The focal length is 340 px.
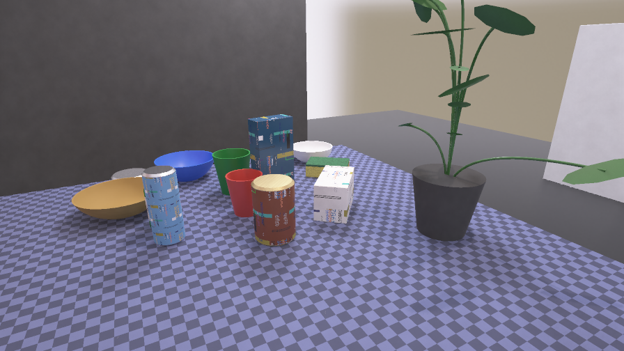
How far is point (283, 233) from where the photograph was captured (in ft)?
1.914

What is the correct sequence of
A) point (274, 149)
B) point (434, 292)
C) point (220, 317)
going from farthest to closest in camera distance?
point (274, 149), point (434, 292), point (220, 317)

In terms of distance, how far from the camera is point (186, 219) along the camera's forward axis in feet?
2.266

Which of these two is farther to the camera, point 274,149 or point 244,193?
point 274,149

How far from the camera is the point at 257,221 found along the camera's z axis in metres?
0.583

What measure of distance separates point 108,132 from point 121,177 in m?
0.396

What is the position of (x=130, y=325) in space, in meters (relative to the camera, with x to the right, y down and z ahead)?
(-0.225, 0.186, 0.424)

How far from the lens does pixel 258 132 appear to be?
2.245 ft

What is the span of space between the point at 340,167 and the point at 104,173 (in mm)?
864

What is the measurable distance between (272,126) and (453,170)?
14.16 inches

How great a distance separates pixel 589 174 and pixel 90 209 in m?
0.789

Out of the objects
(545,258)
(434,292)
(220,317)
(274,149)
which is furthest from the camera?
(274,149)

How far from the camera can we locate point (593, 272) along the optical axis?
0.517 m

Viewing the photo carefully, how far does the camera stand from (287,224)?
582mm

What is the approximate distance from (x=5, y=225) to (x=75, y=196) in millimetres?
137

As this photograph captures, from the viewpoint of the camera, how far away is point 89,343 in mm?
398

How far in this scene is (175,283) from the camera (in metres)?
0.500

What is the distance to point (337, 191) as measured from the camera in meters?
0.647

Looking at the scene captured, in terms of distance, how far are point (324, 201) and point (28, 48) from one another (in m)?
0.975

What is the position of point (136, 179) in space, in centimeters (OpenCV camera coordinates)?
(-40.6, 0.9, 79.0)

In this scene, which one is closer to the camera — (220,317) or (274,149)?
(220,317)

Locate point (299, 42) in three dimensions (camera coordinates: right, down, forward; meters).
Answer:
(-0.048, -0.522, 1.335)

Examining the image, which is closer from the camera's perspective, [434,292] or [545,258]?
[434,292]
